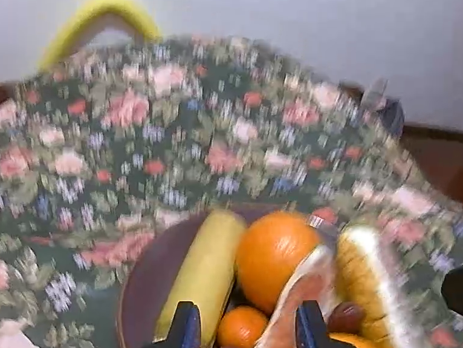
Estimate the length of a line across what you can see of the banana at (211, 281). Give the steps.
Real size ~ 3.5 cm
Opposite edges: (179, 270), (231, 289)
Size in the image = sqrt((231 - 179)**2 + (289 - 270)**2) = 55 px
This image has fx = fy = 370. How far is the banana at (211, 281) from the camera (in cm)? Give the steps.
Distance = focal length * real size / size in the image = 370 * 3.5 / 55 = 23.5 cm
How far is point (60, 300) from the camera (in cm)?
21.6
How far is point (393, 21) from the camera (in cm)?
145.7
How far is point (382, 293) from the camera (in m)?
0.198
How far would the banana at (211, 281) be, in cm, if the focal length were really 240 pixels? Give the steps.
Distance = focal length * real size / size in the image = 240 * 3.5 / 55 = 15.3 cm
